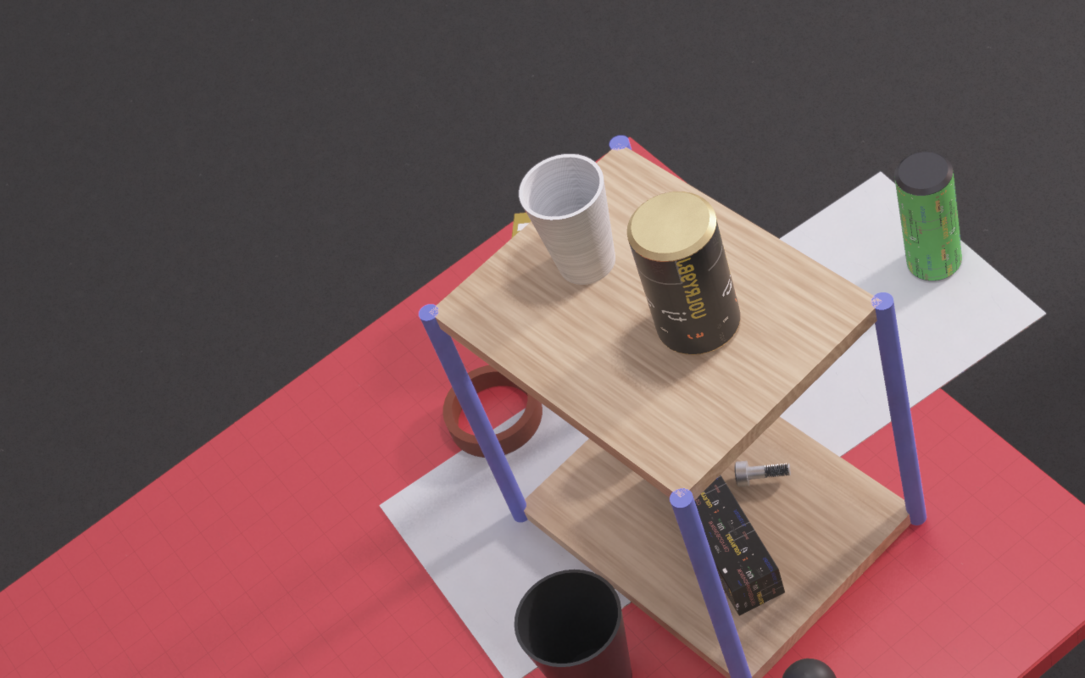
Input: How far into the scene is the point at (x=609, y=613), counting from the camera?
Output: 163 centimeters
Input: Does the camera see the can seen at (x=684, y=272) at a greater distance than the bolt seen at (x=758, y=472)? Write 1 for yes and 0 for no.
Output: 0
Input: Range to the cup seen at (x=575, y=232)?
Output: 148 centimeters
